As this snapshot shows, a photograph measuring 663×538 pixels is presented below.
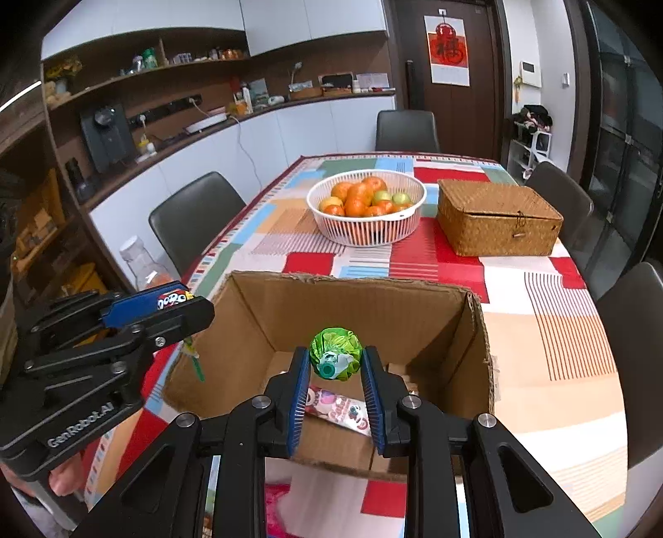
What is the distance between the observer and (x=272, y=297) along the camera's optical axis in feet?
0.820

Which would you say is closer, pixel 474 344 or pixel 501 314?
pixel 474 344

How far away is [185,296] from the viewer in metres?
0.142

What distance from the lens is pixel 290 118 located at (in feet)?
5.303

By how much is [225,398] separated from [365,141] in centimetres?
186.3

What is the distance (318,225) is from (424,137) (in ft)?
4.027

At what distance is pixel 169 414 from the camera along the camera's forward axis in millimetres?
282

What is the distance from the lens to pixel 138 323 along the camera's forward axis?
8.9 centimetres

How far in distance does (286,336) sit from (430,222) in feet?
1.339

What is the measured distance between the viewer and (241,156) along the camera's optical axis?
1337 mm

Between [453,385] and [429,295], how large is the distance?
3.74 inches

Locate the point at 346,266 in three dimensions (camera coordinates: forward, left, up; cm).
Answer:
(45.4, -1.9, 3.3)

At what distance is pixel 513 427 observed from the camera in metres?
0.213

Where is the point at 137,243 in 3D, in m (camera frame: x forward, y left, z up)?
(0.279, 0.280, 0.058)

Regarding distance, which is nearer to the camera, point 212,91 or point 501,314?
point 501,314

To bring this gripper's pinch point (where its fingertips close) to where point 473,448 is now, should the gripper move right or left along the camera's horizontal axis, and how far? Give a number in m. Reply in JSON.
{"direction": "right", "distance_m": 0.040}

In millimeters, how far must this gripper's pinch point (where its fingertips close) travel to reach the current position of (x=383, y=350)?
158

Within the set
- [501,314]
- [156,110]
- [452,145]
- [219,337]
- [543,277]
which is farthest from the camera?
[452,145]

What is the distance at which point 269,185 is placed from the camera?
0.837 meters

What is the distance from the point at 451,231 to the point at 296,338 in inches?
13.74

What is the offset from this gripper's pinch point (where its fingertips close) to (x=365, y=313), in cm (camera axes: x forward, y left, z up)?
(10.5, -2.7, 1.0)

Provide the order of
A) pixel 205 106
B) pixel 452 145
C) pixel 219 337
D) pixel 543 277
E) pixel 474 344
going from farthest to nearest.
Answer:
pixel 452 145 → pixel 205 106 → pixel 543 277 → pixel 219 337 → pixel 474 344

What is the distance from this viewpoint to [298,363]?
0.099 metres

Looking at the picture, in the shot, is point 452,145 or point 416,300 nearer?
point 416,300

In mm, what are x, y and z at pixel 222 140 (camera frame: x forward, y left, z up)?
(1150, 622, 798)

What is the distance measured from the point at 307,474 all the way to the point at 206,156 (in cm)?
136.0

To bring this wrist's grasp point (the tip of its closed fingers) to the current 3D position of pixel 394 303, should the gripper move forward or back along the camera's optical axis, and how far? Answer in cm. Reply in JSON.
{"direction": "forward", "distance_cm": 8.6}
